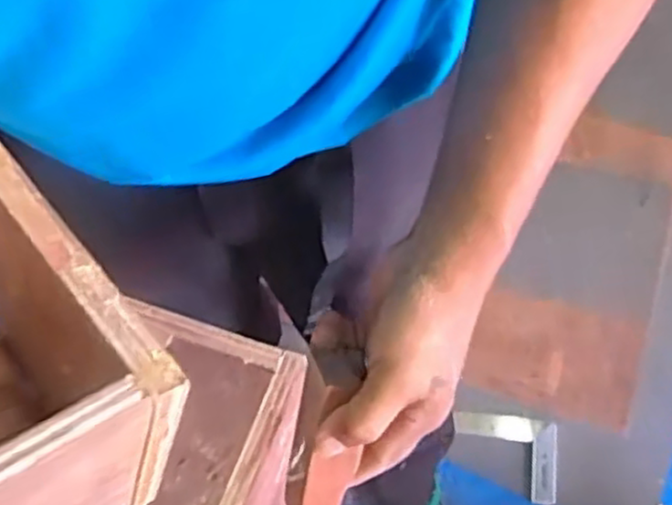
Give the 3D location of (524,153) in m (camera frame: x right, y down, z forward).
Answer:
(0.092, -0.048, 0.363)

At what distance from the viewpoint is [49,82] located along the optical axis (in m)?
0.29

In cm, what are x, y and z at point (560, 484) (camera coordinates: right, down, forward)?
(36.0, 37.3, 115.3)

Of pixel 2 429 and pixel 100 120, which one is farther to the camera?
pixel 2 429

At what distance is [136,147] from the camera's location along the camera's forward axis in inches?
14.69

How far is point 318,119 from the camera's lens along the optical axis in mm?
404

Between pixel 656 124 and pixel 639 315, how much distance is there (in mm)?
643

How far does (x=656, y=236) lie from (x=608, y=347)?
23.3 centimetres

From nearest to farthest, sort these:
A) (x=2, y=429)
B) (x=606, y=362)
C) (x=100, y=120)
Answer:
(x=100, y=120) → (x=2, y=429) → (x=606, y=362)

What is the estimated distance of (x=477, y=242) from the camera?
1.240 feet

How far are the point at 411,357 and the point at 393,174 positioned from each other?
185mm

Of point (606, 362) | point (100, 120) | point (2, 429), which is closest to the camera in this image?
point (100, 120)

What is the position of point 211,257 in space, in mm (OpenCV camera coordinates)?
(-109, 6, 641)

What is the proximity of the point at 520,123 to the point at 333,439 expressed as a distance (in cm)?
18.7

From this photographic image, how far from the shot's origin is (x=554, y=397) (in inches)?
47.81

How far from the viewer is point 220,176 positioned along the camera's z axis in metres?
0.42

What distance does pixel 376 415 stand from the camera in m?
0.37

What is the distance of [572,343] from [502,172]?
97.4 centimetres

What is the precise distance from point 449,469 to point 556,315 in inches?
13.26

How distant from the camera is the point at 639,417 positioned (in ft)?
3.90

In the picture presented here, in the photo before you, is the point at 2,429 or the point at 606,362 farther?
the point at 606,362

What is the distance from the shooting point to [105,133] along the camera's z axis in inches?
14.01
